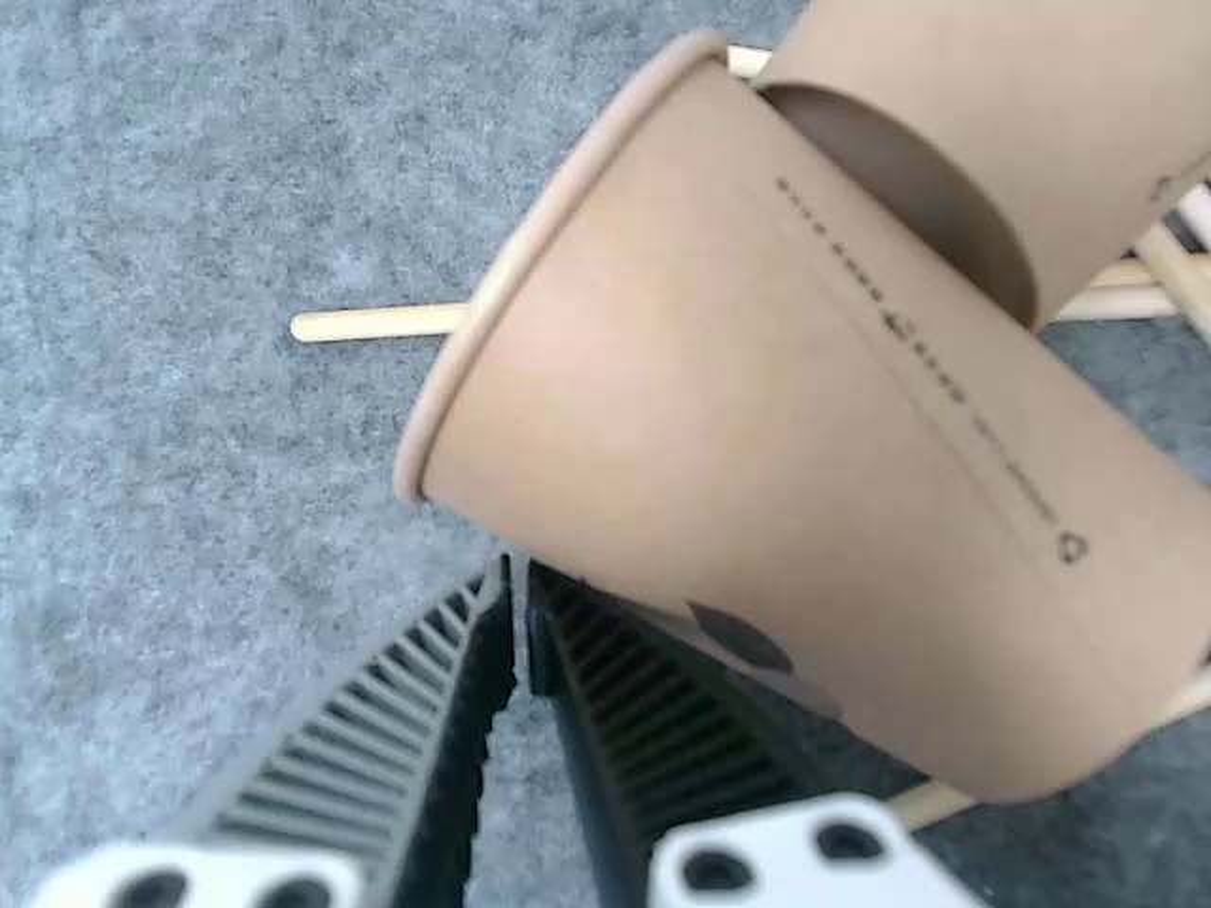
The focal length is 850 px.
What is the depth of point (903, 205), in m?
0.097
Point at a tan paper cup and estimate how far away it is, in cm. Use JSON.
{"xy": [721, 392], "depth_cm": 8.7}
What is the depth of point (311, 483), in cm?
15.3
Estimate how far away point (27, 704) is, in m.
0.150
